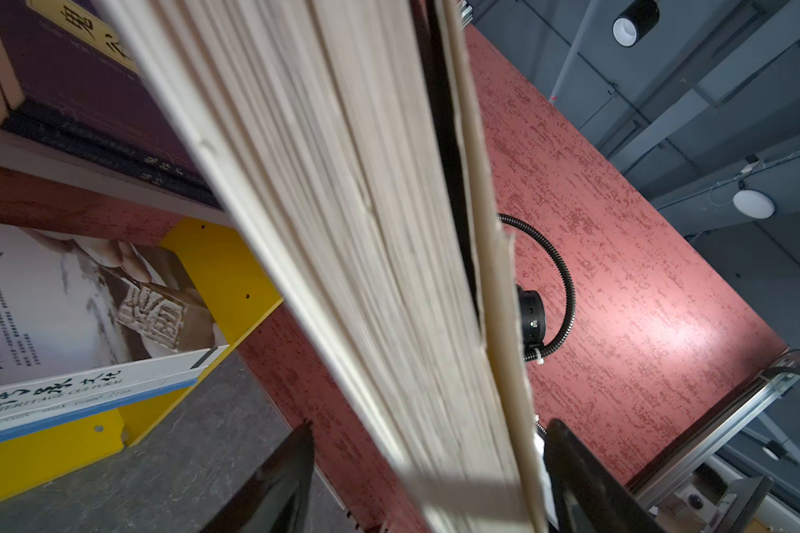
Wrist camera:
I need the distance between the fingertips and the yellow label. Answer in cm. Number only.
31.6

